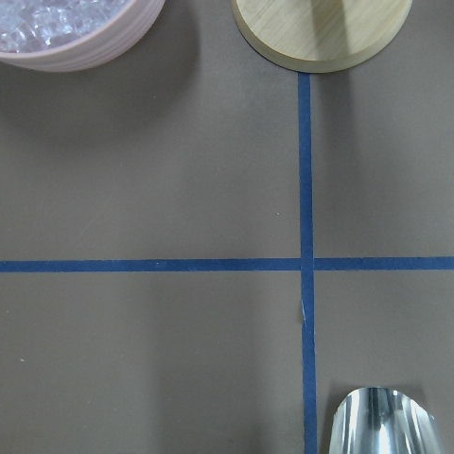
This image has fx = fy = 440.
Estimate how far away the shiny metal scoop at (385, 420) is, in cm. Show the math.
Real size ~ 7.3 cm
Edges: (334, 420), (433, 420)
Apparent size = 433 - 334 = 99 px
Distance = focal length * real size / apparent size = 440 * 7.3 / 99 = 32.4 cm
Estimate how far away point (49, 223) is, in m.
0.383
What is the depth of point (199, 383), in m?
0.356
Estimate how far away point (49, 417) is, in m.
0.368
